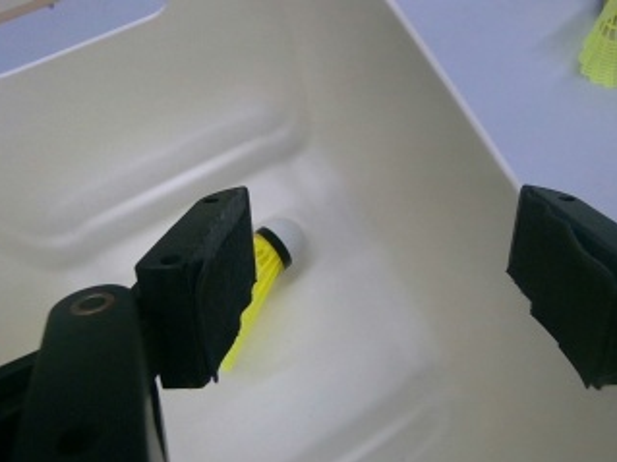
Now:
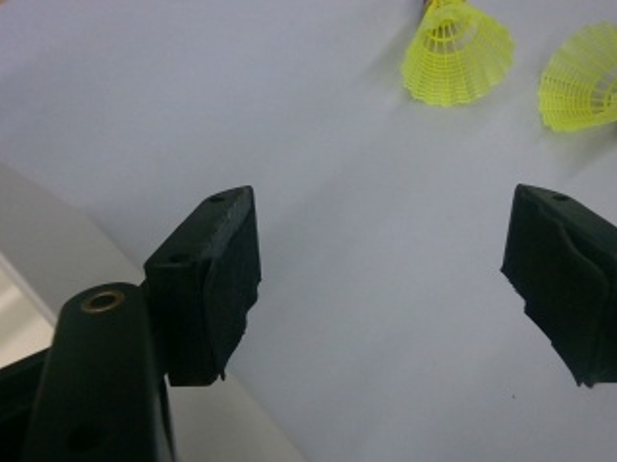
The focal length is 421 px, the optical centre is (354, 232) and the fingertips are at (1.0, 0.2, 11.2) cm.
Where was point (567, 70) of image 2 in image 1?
out of view
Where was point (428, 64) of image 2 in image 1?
[599, 48]
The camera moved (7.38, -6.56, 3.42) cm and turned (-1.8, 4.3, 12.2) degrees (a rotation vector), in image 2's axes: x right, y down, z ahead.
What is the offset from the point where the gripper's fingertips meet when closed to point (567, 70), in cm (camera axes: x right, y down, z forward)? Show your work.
Match in image 1: out of view, so can't triangulate
Depth: about 27.7 cm
Right of the camera: about 14.2 cm
Down from the camera: about -10.8 cm
Offset = (right, down, depth) - fingertips = (14.2, -10.8, 27.7) - (1.0, 0.2, 11.2) = (13.2, -11.0, 16.5) cm
Between the fingers? no
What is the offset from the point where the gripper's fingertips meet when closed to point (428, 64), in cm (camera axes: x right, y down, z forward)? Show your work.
Match in image 1: (599, 48)
Lens distortion: small
With the camera's turn undone = (599, 48) rotated by (1.8, -4.3, -12.2) degrees = (518, -5)
Parallax in x = 518 - 428 = 90 px
Pixels from centre = 518 - 354 = 164 px
Depth = (focal length * move right - pixels from centre * move ahead) / parallax = (421 * 7.38 - 164 * 3.42) / 90 = (3106.98 - 560.88) / 90 = 2546.1 / 90 = 28.3 cm
Right of the camera = (x - centre x) * depth / focal length = (428 - 354) * 28.3 / 421 = 5.0 cm
Down from the camera = (y - centre y) * depth / focal length = (64 - 232) * 28.3 / 421 = -11.3 cm
Offset = (right, down, depth) - fingertips = (5.0, -11.3, 28.3) - (1.0, 0.2, 11.2) = (4.0, -11.5, 17.1) cm
Between the fingers? no
